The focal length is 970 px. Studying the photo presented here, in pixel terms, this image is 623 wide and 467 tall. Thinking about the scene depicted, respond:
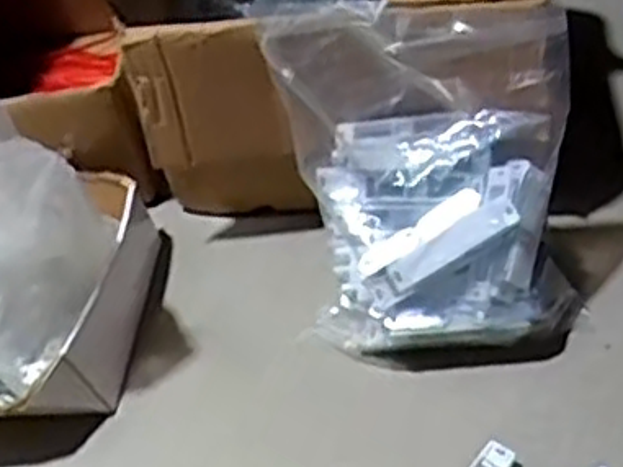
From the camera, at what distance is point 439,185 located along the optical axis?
0.636 metres

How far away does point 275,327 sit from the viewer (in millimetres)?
719

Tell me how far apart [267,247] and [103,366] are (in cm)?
15.3

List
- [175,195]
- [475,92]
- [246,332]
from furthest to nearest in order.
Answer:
[175,195], [246,332], [475,92]

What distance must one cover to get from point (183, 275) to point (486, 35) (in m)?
0.304

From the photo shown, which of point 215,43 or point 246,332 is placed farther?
point 246,332

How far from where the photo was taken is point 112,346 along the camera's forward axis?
27.29 inches

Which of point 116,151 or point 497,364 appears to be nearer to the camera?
point 497,364

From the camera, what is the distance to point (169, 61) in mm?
662

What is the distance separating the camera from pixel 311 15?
2.047 feet

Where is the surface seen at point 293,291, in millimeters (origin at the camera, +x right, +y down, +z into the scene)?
(-12, 43, 734)

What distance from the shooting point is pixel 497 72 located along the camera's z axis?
0.619 metres

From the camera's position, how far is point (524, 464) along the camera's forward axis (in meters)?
0.620

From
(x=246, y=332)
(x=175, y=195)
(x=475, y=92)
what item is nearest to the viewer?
(x=475, y=92)

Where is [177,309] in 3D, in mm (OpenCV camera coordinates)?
(-97, 55, 737)

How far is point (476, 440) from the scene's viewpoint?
0.625 m

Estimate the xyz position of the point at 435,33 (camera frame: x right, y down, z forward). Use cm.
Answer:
(7.7, -12.4, 59.2)

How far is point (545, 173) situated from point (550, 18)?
10.7cm

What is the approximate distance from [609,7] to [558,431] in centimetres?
44.7

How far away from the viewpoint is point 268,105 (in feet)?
2.270

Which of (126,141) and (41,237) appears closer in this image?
(41,237)

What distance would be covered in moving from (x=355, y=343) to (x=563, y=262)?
0.167 meters

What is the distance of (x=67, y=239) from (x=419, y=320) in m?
0.233
